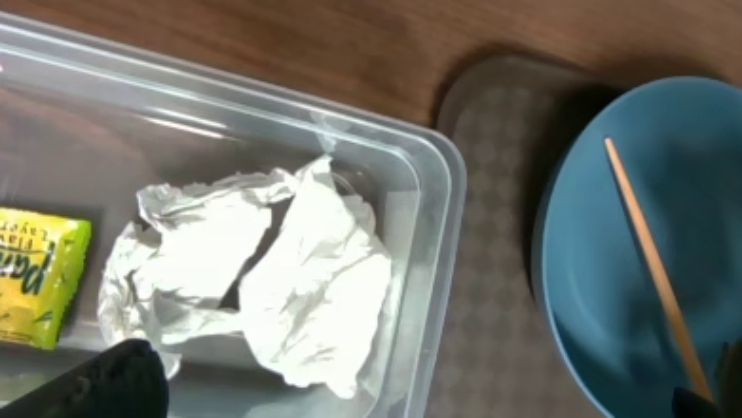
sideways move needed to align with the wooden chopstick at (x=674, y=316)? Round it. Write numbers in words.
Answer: Right by fourteen centimetres.
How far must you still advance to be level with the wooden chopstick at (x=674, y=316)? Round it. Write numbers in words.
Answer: Twenty-two centimetres.
